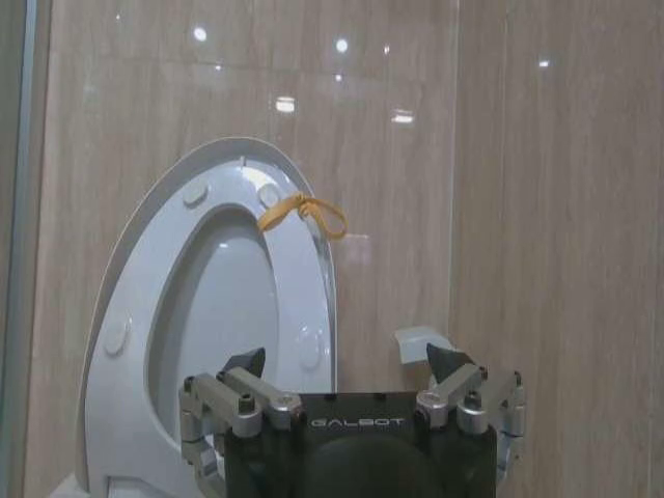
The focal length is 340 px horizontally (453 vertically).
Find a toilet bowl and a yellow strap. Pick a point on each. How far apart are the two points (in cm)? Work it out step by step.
Toilet bowl: at (201, 289), depth ≈ 58.1 cm
Yellow strap: at (307, 206), depth ≈ 55.4 cm
Difference in the image plane ≈ 21.4 cm
Depth difference = 58.1 - 55.4 = 2.7 cm
Straight-line distance = √(difference in the image plane² + depth difference²) = √(21.4² + 2.7²) = 21.6 cm
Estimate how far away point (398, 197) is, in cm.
69.3
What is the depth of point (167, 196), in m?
0.581
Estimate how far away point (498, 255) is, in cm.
50.4
